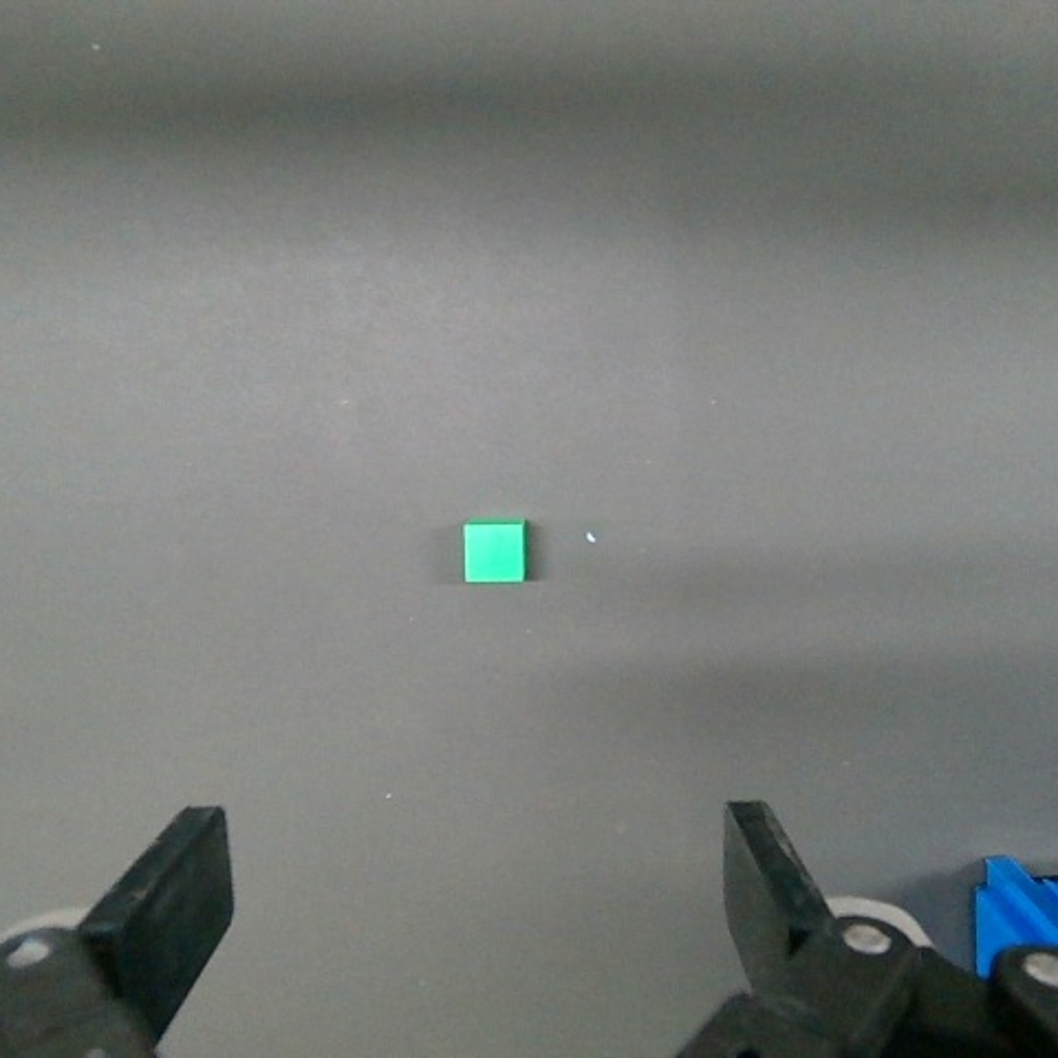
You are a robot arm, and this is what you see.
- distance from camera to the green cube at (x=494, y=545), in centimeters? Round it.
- Looks like 52 cm.
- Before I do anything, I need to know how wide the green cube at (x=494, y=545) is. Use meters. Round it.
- Approximately 0.04 m.
